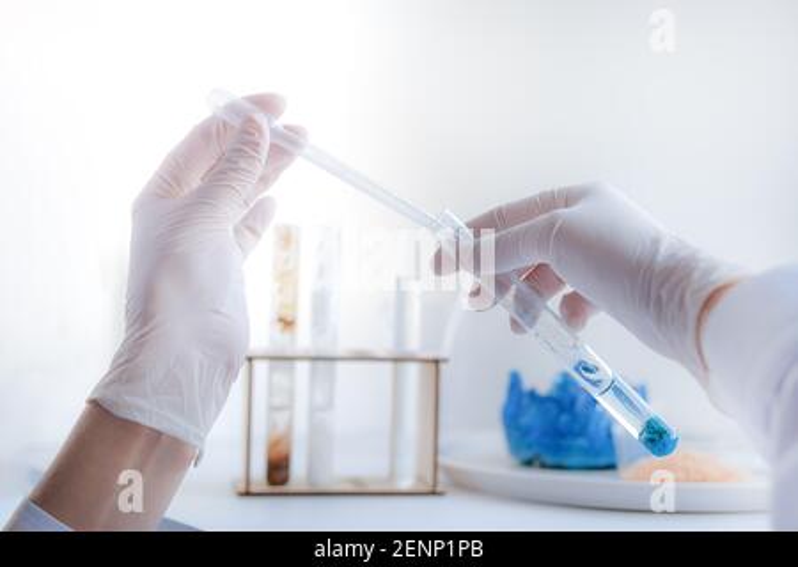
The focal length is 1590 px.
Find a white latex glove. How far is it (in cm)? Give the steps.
Position in the image: (194, 275)
Opposite edges: (155, 427), (250, 98)
Size in the image = sqrt((250 - 155)**2 + (427 - 98)**2) = 342 px
Actual size ~ 19.3 cm
Distance from the camera = focal length * actual size / size in the image = 1590 * 19.3 / 342 = 89.7 cm
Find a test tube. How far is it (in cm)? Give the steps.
Position in the image: (323, 369)
Opposite edges: (320, 486), (327, 227)
Size in the image = sqrt((327 - 320)**2 + (486 - 227)**2) = 259 px
Actual size ~ 18.0 cm
Distance from the camera = focal length * actual size / size in the image = 1590 * 18.0 / 259 = 110.5 cm
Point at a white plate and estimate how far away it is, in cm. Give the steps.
Position in the image: (586, 488)
Opposite edges: (440, 459), (766, 505)
Size in the image = sqrt((766 - 440)**2 + (505 - 459)**2) = 329 px
Actual size ~ 21.8 cm
Distance from the camera = focal length * actual size / size in the image = 1590 * 21.8 / 329 = 105.4 cm
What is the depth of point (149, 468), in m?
0.848
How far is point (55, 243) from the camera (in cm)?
116.6
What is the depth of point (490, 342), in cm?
134.1
